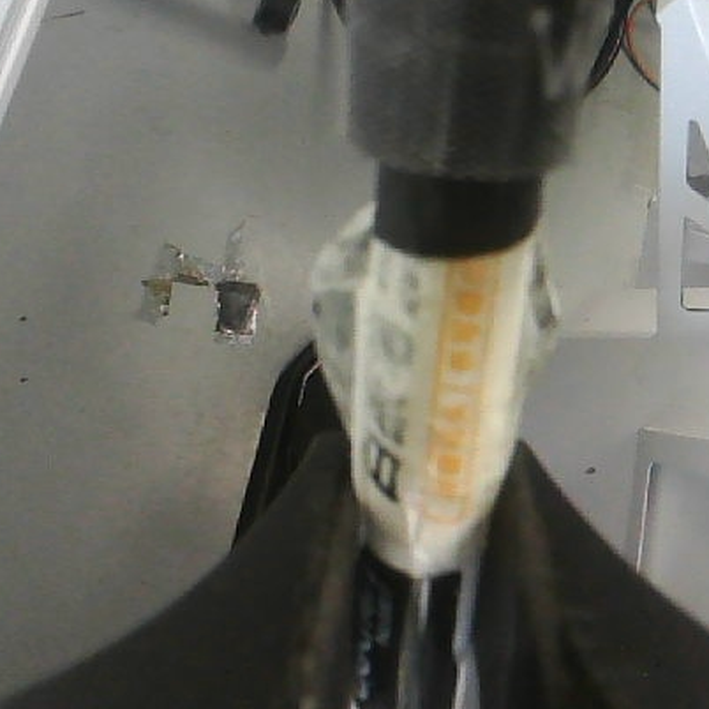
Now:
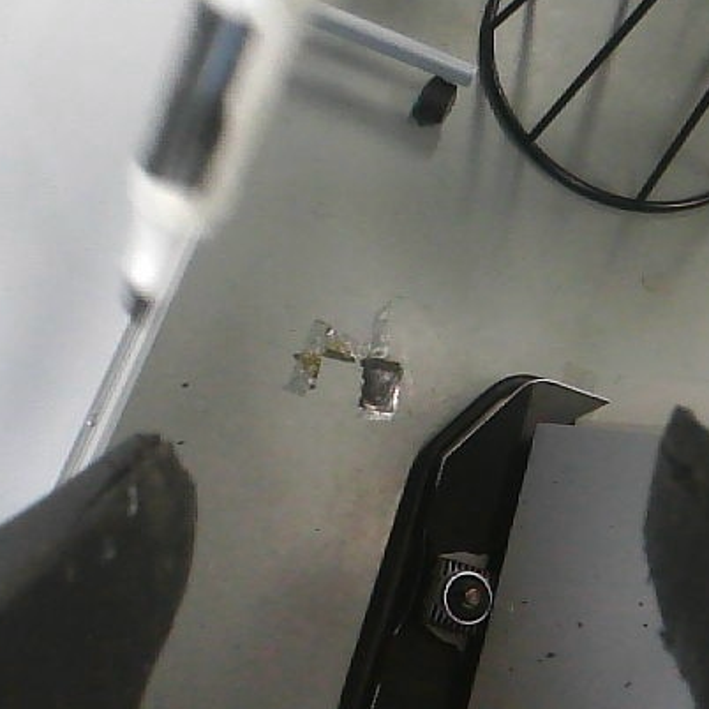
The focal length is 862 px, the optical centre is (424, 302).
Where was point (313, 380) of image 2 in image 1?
[164, 306]
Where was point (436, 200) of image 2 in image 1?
[285, 113]
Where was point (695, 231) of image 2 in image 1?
hidden
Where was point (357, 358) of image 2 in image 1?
[211, 282]
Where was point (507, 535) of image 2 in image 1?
hidden
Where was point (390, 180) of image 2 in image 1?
[235, 93]
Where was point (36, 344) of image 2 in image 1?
out of view
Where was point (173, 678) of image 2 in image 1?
[34, 618]
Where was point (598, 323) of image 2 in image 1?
hidden
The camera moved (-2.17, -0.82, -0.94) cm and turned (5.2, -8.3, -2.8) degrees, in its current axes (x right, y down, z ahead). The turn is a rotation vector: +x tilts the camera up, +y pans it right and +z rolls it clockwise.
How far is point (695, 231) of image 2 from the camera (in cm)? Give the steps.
Match in image 1: hidden, so can't triangulate
Estimated depth: about 125.2 cm
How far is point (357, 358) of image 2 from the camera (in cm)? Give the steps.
Match in image 1: (211, 282)
Lens distortion: small
Corrected for the turn = (211, 282) rotated by (-5.2, 8.3, 2.8) degrees = (339, 353)
Parallax in x = 339 - 357 = -18 px
Pixels from centre = 339 - 424 = -85 px
Depth = (focal length * move right - pixels from centre * move ahead) / parallax = (862 * (-2.17) - (-85) * (-0.94)) / (-18) = (-1870.54 - 79.9) / (-18) = -1950.44 / (-18) = 108.4 cm
